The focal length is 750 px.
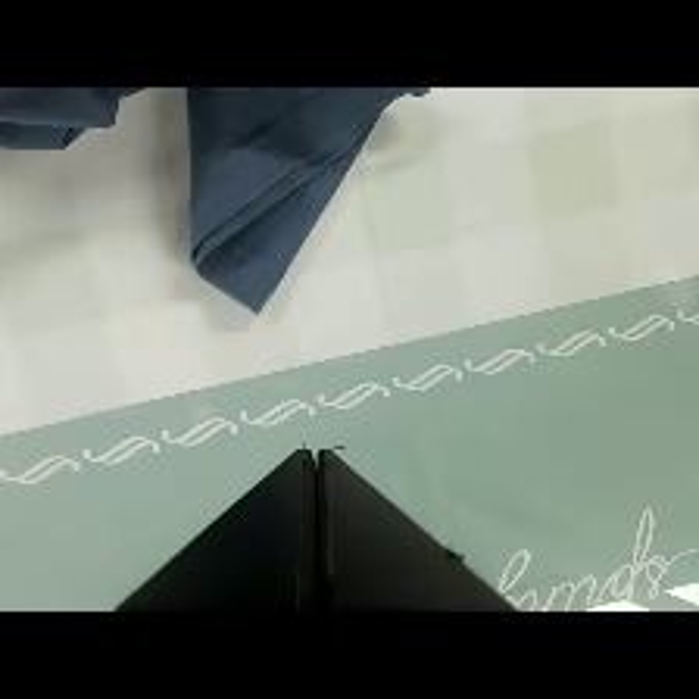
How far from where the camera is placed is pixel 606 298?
0.351 meters

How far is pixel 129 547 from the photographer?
33.2cm

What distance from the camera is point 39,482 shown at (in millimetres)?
322

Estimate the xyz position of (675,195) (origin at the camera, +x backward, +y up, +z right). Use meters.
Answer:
(-0.350, 0.078, 0.163)

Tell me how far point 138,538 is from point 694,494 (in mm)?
267

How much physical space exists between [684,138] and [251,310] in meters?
0.216

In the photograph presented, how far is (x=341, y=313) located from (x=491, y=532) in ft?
0.418

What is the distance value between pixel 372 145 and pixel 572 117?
0.305 ft

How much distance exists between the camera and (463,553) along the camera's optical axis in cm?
35.7

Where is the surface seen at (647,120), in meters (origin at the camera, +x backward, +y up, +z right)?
(-0.344, 0.111, 0.148)

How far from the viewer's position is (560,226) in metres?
0.344

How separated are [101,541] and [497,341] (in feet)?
0.654

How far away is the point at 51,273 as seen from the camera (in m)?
0.314

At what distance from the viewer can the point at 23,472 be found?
0.321m

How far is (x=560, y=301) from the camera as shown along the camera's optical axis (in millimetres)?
348

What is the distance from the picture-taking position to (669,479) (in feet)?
1.202

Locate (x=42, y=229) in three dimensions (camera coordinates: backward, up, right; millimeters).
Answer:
(-312, 55, -118)

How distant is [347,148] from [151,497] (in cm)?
17.4
